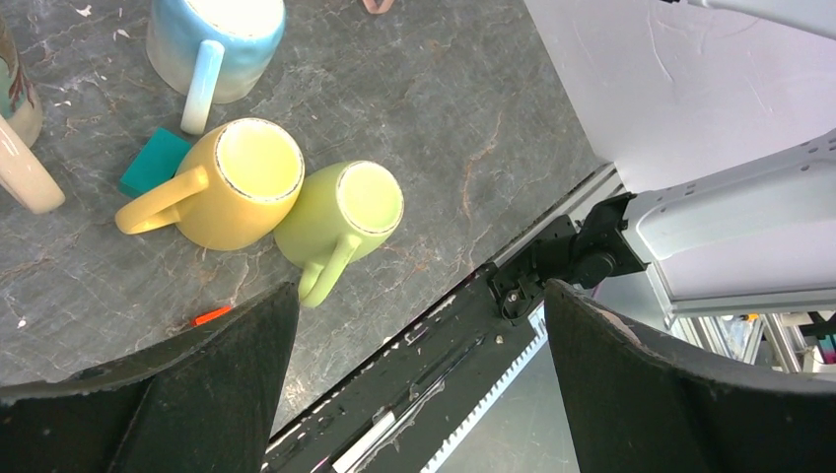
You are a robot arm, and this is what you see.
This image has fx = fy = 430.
- If the gripper's shell got scuffed by the yellow mug at 228,197, which side, right or left in the camera's view, would the scuff least likely be on?
- Right.
- If the blue-grey mug at 213,39 should be pushed away from the green mug at 340,221, do the fingers go on its left or right side in the camera image?
- Right.
- If the image gets a direction arrow showing which way the blue-grey mug at 213,39 must move to reach the gripper, does it point right or left?
- Right.
